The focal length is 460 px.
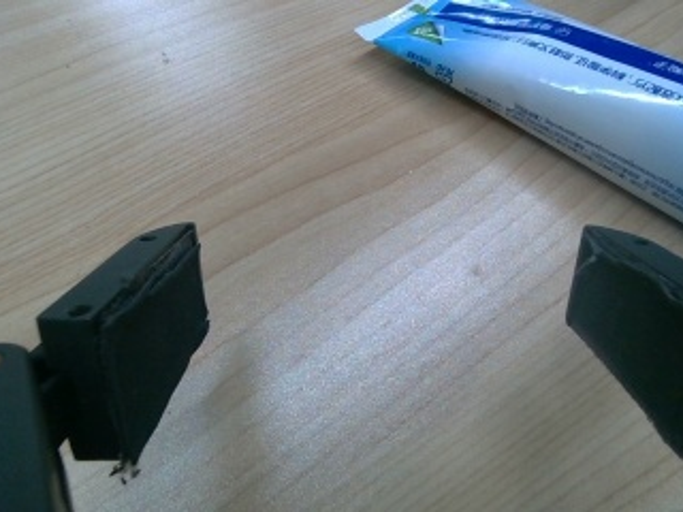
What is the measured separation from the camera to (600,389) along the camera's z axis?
114mm

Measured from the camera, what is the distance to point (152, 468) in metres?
0.109

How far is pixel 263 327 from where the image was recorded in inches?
4.91

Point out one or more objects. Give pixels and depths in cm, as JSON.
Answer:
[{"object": "toothpaste tube", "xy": [632, 118], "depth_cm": 12.3}]

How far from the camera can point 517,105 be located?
14.2 cm

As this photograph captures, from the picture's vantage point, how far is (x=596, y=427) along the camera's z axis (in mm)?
110

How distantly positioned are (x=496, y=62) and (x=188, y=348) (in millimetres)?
122

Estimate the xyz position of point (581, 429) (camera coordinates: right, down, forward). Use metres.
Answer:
(0.058, 0.042, 0.110)

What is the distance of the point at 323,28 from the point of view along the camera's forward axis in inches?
7.23

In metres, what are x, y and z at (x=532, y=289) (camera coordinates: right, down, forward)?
(0.053, 0.009, 0.128)

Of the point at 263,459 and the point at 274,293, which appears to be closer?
the point at 263,459

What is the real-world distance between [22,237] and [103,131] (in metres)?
0.044

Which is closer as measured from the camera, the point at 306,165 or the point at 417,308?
the point at 417,308

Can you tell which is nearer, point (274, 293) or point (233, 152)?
point (274, 293)

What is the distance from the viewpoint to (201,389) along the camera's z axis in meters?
0.117

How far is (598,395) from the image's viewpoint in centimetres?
11.3

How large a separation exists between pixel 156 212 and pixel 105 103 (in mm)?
54

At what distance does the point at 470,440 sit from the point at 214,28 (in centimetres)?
17.5
